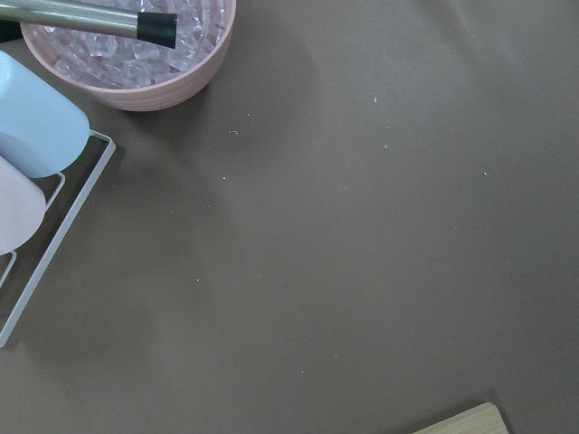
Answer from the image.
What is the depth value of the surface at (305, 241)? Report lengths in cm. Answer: 43.2cm, roughly.
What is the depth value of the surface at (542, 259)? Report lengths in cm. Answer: 44.1cm, roughly.
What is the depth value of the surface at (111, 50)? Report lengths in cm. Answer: 43.1cm, roughly.
